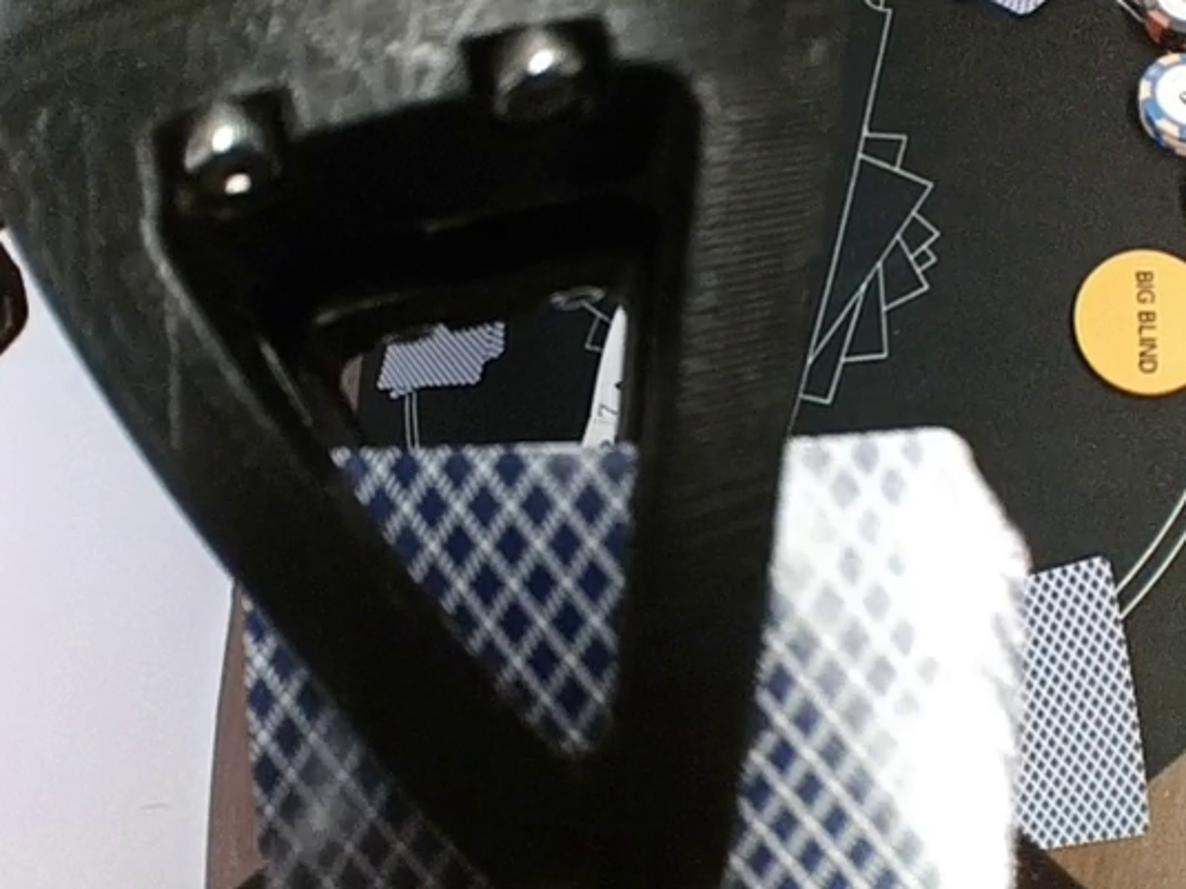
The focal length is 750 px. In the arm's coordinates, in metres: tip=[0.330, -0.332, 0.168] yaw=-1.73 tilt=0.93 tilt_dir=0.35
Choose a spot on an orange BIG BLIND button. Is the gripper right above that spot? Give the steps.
Orange BIG BLIND button: pixel (1147, 309)
Going straight down, the gripper lands at: (922, 728)
Offset right in the image ≈ 0.091 m
Offset up in the image ≈ 0.121 m
Image right, in the arm's axes = (cos(yaw), sin(yaw)) = (cos(-1.73), sin(-1.73)) = (-0.159, -0.987)
Image up, in the arm's axes = (-sin(yaw), cos(yaw)) = (0.987, -0.159)
Move = offset right × image right + offset up × image up = 0.091 × (-0.159, -0.987) + 0.121 × (0.987, -0.159) = (0.105, -0.109) m
Target = tip + move = (0.330, -0.332) + (0.105, -0.109) = (0.435, -0.441) m
Length of the move = √(0.105² + (-0.109)²) = 0.151 m
Lined up (within 0.02 m)? 0.151 ≥ 0.02, so no
